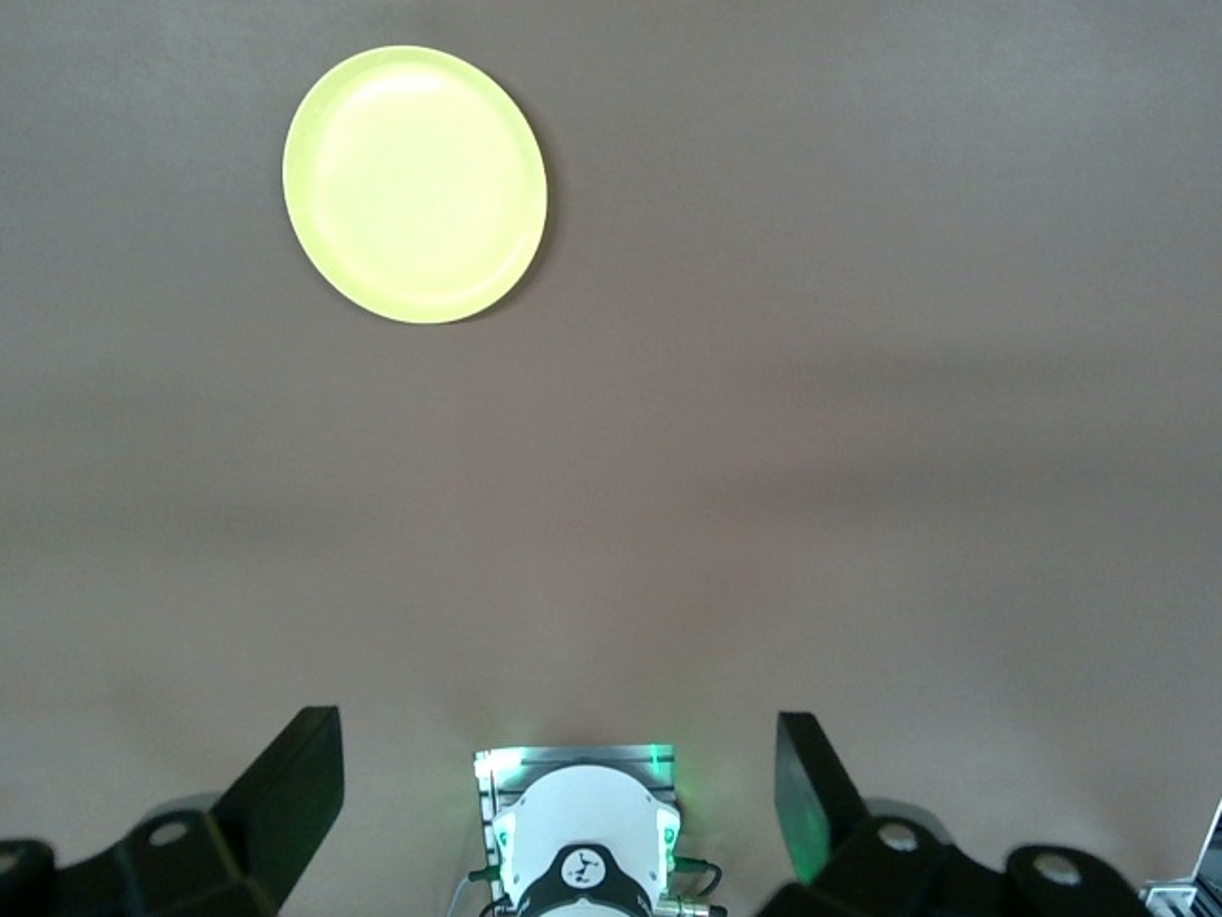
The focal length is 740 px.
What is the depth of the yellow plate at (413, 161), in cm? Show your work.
True size ≈ 18.4 cm
Edges: (300, 241), (527, 128)
Size in the image = √((527 - 300)² + (241 - 128)²) = 254 px
Distance = focal length · true size / size in the image = 740 · 18.4 / 254 = 53.6 cm
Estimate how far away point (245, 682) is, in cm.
68.8
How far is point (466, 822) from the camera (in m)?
0.75
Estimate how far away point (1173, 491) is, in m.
0.63
